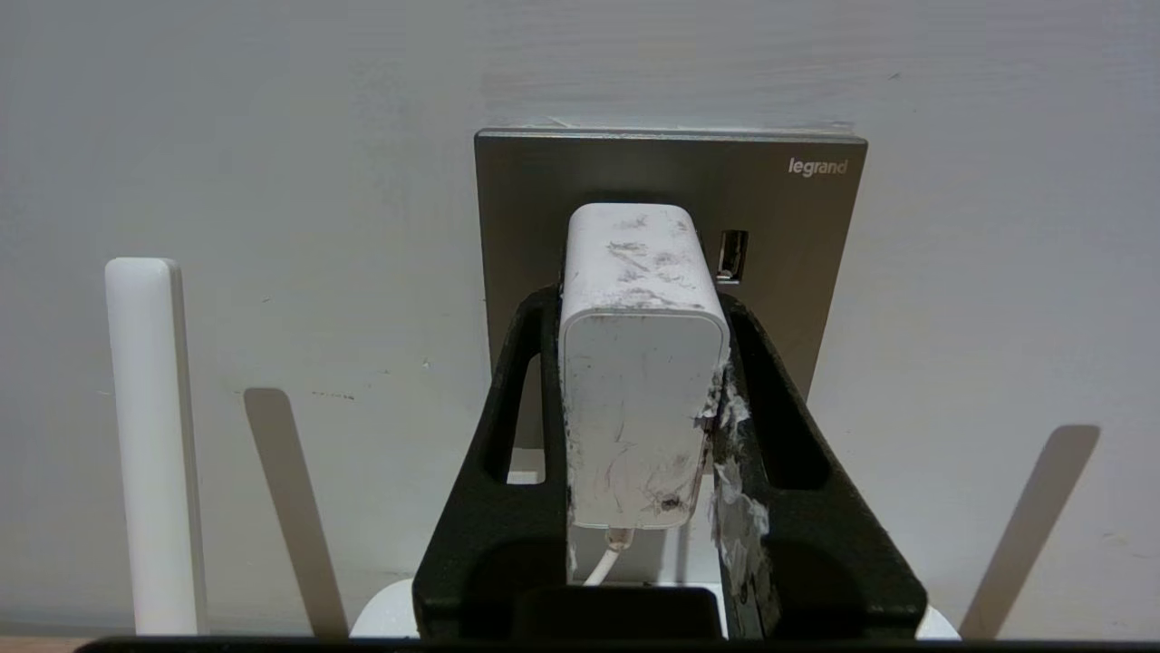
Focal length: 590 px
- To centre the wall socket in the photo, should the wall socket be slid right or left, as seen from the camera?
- Left
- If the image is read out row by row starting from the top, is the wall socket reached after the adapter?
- No
